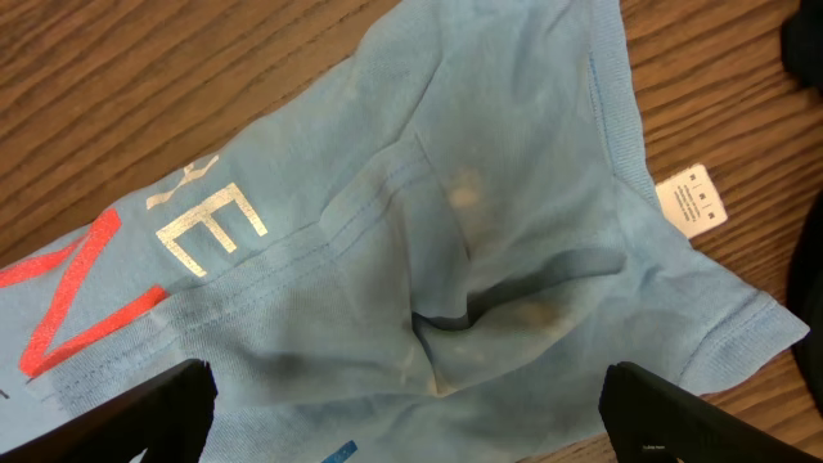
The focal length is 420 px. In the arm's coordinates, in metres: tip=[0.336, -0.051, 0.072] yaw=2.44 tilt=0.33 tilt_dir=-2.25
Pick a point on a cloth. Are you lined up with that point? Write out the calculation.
Cloth: at (409, 263)
Going straight down, the gripper lands at: (409, 306)
Offset right in the image ≈ 0.001 m
Offset up in the image ≈ 0.016 m
Image right, in the arm's axes = (cos(yaw), sin(yaw)) = (cos(2.44), sin(2.44)) = (-0.764, 0.645)
Image up, in the arm's axes = (-sin(yaw), cos(yaw)) = (-0.645, -0.764)
Move = offset right × image right + offset up × image up = 0.001 × (-0.764, 0.645) + 0.016 × (-0.645, -0.764) = (-0.011, -0.012) m
Goal = tip + move = (0.336, -0.051) + (-0.011, -0.012) = (0.325, -0.063) m
Length of the move = √((-0.011)² + (-0.012)²) = 0.016 m
Lined up (within 0.02 m)? 0.016 < 0.02, so yes
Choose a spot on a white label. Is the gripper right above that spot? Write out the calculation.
White label: at (687, 192)
Going straight down, the gripper lands at: (409, 306)
Offset right in the image ≈ 0.114 m
Offset up in the image ≈ 0.044 m
Image right, in the arm's axes = (cos(yaw), sin(yaw)) = (cos(2.44), sin(2.44)) = (-0.764, 0.645)
Image up, in the arm's axes = (-sin(yaw), cos(yaw)) = (-0.645, -0.764)
Move = offset right × image right + offset up × image up = 0.114 × (-0.764, 0.645) + 0.044 × (-0.645, -0.764) = (-0.115, 0.040) m
Goal = tip + move = (0.336, -0.051) + (-0.115, 0.040) = (0.221, -0.011) m
Length of the move = √((-0.115)² + 0.040²) = 0.122 m
Lined up (within 0.02 m)? 0.122 ≥ 0.02, so no
